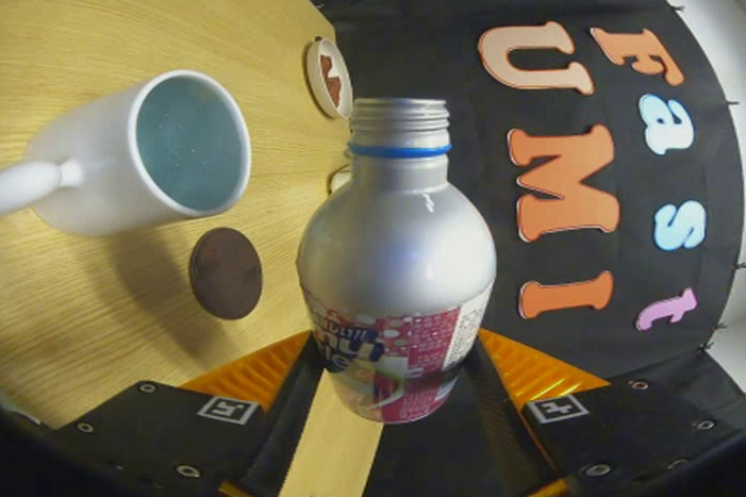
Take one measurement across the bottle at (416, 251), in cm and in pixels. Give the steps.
Actual span: about 5.8 cm
Edge pixels: (300, 285), (489, 231)
Span in the image = sqrt((489 - 300)^2 + (285 - 231)^2) = 197 px
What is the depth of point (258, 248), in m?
0.360
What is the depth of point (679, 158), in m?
0.708
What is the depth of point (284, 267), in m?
0.412
